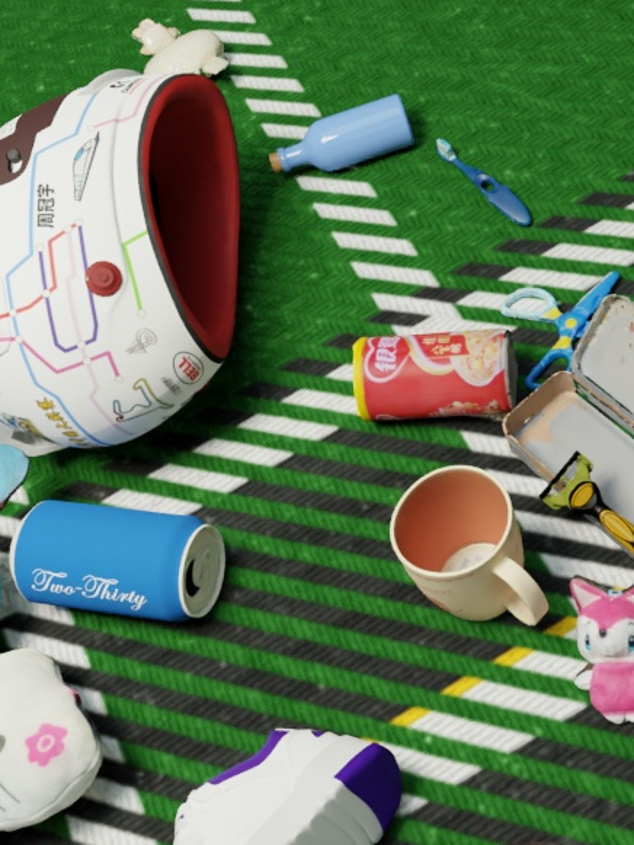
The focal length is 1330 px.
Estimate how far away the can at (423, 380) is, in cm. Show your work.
Opposite edges: (352, 376), (515, 374)
Actual size ≈ 12.7 cm
Apparent size = √((515 - 352)² + (376 - 374)²) = 163 px
Distance = focal length · actual size / apparent size = 1330 · 12.7 / 163 = 103.6 cm
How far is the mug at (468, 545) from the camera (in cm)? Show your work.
Opposite edges: (432, 470), (486, 620)
Actual size ≈ 11.0 cm
Apparent size = √((486 - 432)² + (620 - 470)²) = 159 px
Distance = focal length · actual size / apparent size = 1330 · 11.0 / 159 = 92.0 cm
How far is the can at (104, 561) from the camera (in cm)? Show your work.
Opposite edges: (9, 551), (224, 577)
Actual size ≈ 16.3 cm
Apparent size = √((224 - 9)² + (577 - 551)²) = 217 px
Distance = focal length · actual size / apparent size = 1330 · 16.3 / 217 = 99.9 cm
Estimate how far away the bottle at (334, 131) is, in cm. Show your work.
Opposite edges: (271, 165), (408, 119)
Actual size ≈ 13.2 cm
Apparent size = √((408 - 271)² + (165 - 119)²) = 145 px
Distance = focal length · actual size / apparent size = 1330 · 13.2 / 145 = 121.1 cm
